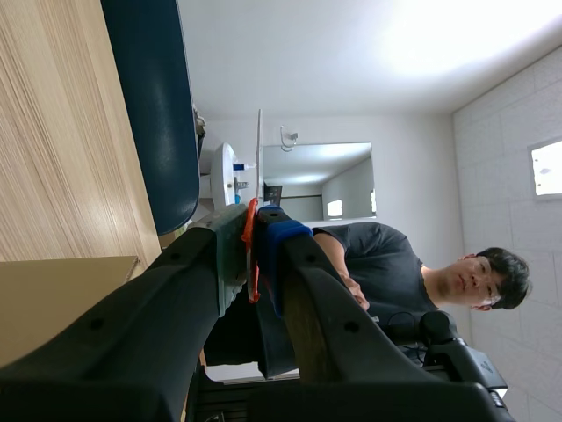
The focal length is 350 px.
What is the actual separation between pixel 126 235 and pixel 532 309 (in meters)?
2.49

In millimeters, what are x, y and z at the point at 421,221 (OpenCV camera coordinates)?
(1116, 105, 2821)

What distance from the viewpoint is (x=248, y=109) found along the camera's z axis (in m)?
2.63

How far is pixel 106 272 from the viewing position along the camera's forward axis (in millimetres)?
199

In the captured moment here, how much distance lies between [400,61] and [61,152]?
6.710ft

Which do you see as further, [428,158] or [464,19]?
[428,158]

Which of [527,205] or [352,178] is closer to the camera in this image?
[527,205]

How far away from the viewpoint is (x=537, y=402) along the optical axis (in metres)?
2.12

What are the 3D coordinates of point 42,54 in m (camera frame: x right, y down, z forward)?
(-0.206, -0.130, 0.286)

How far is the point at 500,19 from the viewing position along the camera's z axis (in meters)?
1.59

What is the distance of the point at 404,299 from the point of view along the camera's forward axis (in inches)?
44.56

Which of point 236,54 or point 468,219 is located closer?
point 236,54

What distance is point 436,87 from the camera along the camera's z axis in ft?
7.69

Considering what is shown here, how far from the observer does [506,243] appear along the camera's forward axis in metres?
2.31

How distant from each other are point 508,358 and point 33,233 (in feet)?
9.48

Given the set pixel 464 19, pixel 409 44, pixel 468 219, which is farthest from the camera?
pixel 468 219

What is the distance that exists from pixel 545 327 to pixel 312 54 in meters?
2.10

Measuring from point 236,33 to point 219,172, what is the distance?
95.6cm

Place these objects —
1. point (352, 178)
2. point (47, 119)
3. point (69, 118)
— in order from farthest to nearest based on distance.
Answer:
point (352, 178), point (69, 118), point (47, 119)

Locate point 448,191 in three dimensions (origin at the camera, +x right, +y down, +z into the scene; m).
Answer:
(1.346, -0.149, 2.842)

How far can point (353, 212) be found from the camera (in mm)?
3084

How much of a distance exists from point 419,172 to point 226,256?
117.19 inches

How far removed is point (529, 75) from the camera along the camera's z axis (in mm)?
2039
